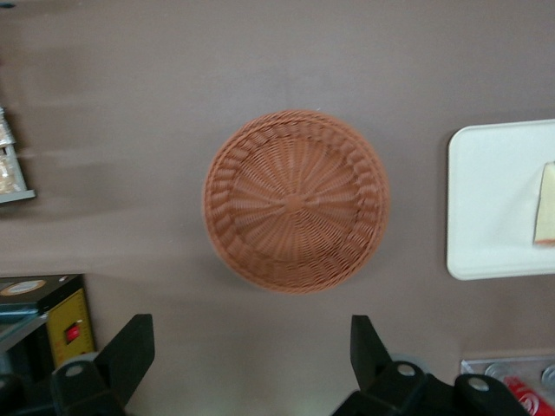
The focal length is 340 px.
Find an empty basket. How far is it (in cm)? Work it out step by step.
Position in the image: (295, 211)
Opposite edges: (202, 201), (388, 201)
Apparent span = 388 - 202 = 186 px
Actual span: about 29.1 cm
Depth = focal length * actual span / apparent span = 340 * 29.1 / 186 = 53.2 cm
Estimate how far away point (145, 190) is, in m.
0.582
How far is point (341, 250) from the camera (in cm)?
57.6
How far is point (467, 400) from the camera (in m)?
0.090
